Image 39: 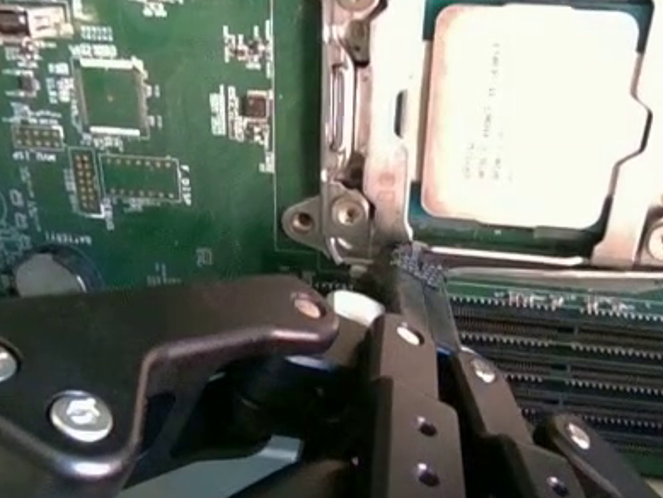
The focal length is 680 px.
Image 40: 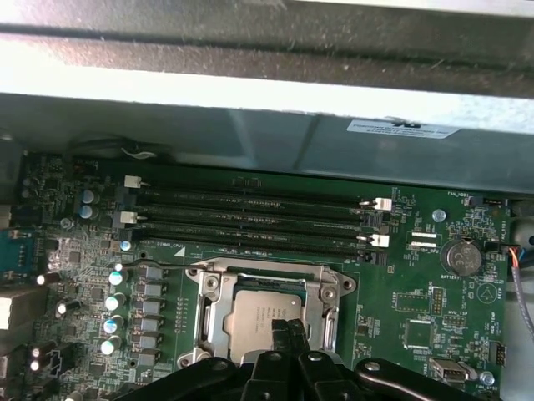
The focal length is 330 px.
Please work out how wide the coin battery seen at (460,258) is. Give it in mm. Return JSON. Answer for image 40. {"value_mm": 23}
